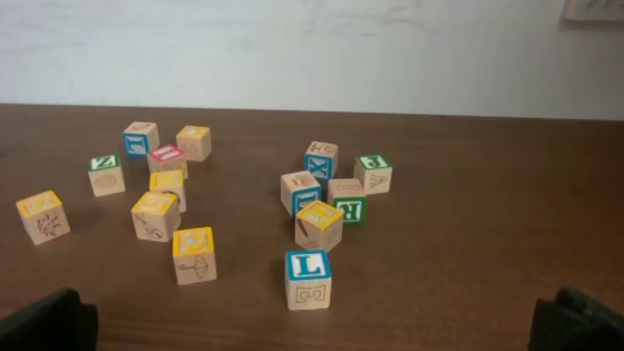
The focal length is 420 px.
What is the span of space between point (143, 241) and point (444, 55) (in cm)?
46.9

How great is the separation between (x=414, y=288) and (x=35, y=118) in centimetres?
57.3

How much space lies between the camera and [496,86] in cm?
62.4

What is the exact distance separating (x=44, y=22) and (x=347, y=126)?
454 millimetres

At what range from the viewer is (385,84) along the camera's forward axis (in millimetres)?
622

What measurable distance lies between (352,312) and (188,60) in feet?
1.455

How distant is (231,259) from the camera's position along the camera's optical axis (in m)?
0.358

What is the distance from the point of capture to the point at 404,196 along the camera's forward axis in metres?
0.451

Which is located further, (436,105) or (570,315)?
(436,105)

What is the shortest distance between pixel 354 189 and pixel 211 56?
0.325m

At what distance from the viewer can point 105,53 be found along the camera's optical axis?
0.589 meters

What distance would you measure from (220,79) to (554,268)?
0.476 meters

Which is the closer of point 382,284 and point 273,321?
point 273,321

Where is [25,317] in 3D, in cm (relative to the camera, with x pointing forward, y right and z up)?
(7.4, -5.2, -2.6)

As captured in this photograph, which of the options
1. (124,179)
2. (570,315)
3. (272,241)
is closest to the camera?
(570,315)

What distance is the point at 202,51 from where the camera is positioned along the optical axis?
591 mm

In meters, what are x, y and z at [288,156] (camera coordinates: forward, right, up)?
(0.517, -0.030, 0.024)

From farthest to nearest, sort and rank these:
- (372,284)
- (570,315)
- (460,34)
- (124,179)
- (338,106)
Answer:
(338,106)
(460,34)
(124,179)
(372,284)
(570,315)

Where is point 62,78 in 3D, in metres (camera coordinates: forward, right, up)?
(0.608, -0.377, 0.147)

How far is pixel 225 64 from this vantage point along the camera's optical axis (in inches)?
23.71

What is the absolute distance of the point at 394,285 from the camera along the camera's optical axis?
0.339 m

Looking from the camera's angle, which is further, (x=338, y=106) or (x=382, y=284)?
(x=338, y=106)

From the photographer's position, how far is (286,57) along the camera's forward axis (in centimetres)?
59.8
